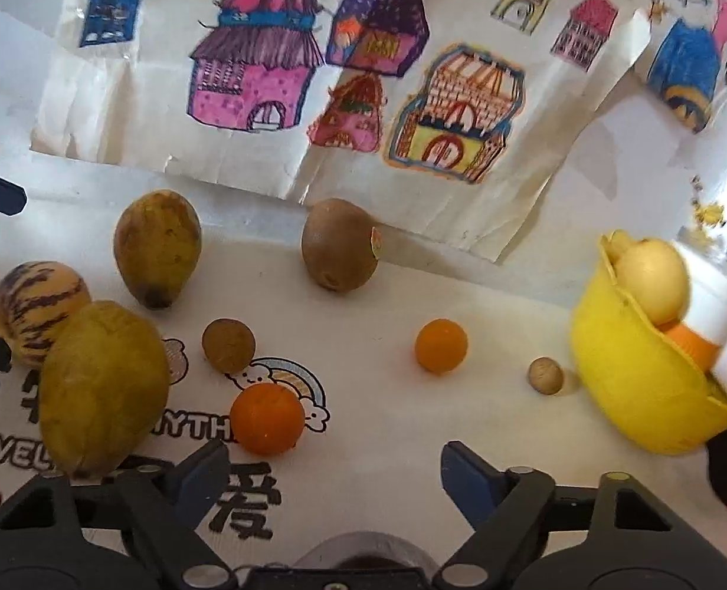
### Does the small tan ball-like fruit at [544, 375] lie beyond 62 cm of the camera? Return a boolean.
False

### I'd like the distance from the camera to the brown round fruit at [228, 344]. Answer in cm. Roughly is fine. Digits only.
21

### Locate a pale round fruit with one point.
[650, 282]

